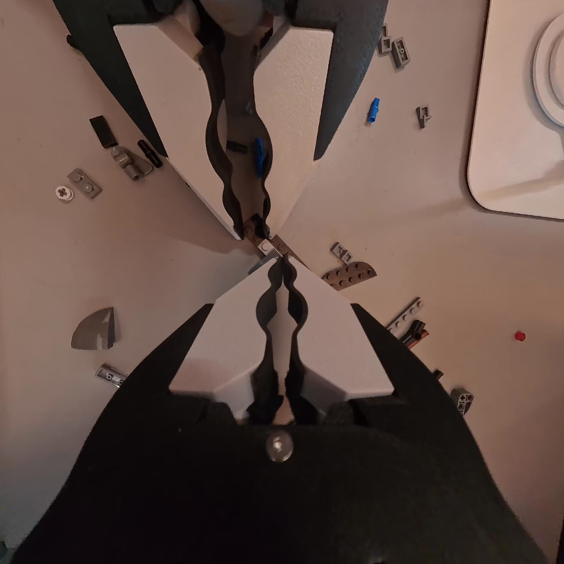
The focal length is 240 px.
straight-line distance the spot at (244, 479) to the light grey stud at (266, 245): 13 centimetres
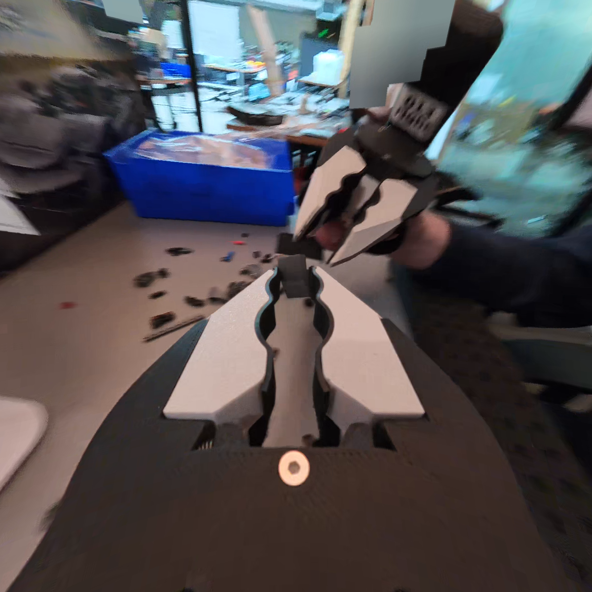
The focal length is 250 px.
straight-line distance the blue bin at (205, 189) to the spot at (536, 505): 51 centimetres
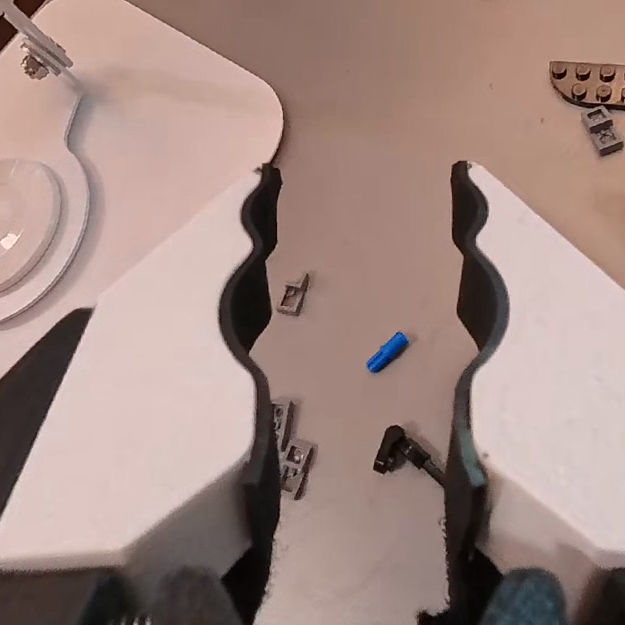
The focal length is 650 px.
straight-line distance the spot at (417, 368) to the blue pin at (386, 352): 1 centimetre
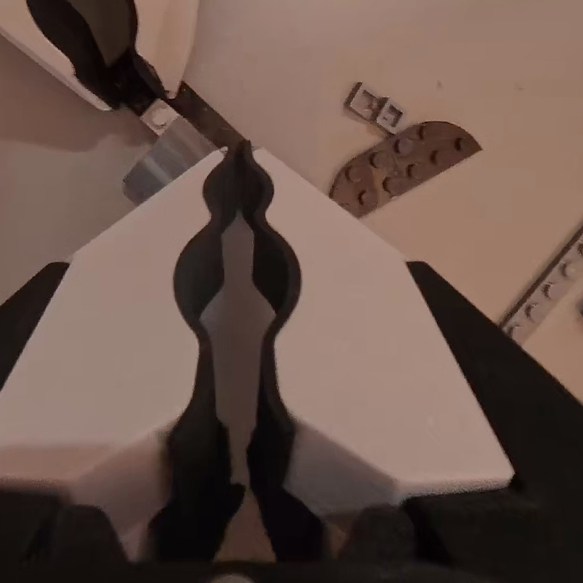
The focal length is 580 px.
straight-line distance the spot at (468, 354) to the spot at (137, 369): 4 centimetres
